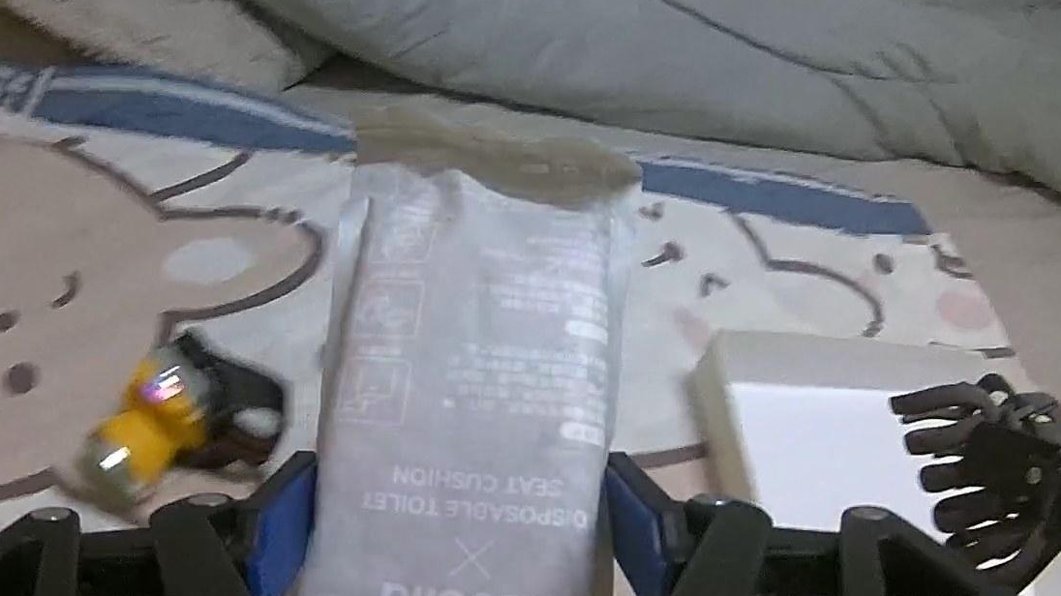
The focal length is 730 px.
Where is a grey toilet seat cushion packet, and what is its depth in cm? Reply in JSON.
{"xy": [486, 251], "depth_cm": 14.6}
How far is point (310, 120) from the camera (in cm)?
64.8
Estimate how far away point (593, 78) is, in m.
0.726
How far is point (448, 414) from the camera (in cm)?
13.0
